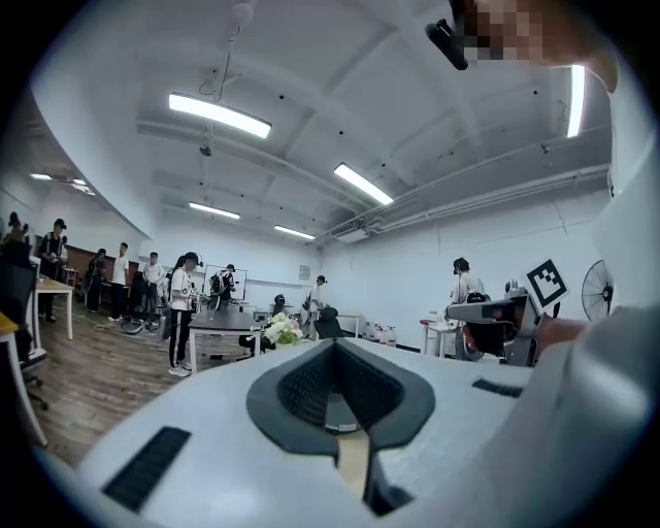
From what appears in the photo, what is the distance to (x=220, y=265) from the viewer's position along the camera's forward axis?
424.1 cm

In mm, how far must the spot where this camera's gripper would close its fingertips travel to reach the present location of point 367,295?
4401

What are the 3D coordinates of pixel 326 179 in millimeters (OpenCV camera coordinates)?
(-132, -1892, 3325)

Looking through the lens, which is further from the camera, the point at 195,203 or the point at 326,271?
the point at 326,271

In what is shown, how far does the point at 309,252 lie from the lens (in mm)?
6403

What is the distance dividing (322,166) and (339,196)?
921mm

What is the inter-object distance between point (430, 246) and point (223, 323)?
4023 mm

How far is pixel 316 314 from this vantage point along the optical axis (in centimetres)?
386.3

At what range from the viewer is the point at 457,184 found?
2680mm

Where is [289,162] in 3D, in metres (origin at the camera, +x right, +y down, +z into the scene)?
(-0.876, -2.047, 2.809)

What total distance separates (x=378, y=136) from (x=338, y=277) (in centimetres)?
427.6

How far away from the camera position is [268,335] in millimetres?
598

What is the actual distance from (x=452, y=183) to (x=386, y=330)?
3659mm

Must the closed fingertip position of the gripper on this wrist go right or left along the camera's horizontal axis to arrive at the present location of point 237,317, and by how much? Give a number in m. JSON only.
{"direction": "left", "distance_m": 1.447}

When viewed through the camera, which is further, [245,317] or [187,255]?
[245,317]

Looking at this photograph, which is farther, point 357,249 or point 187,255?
point 357,249

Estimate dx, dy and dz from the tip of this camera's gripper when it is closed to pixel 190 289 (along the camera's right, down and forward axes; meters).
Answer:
(-1.909, 0.309, 1.537)

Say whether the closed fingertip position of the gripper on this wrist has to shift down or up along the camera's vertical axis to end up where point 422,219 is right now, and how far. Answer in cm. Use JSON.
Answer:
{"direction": "up", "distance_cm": 96.0}

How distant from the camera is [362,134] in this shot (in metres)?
2.23

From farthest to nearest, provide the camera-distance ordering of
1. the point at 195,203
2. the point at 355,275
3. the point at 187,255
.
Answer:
the point at 355,275 > the point at 195,203 > the point at 187,255

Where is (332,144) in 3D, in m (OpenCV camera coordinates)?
(0.008, -2.149, 2.451)

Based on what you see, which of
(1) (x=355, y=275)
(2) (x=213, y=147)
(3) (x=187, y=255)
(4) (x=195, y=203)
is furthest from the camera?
(1) (x=355, y=275)

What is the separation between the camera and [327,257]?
630.3 cm

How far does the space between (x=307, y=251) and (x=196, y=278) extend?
4.09 metres

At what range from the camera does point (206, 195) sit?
11.048 feet

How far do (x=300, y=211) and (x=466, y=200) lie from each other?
4.09 metres

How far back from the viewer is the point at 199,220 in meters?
3.93
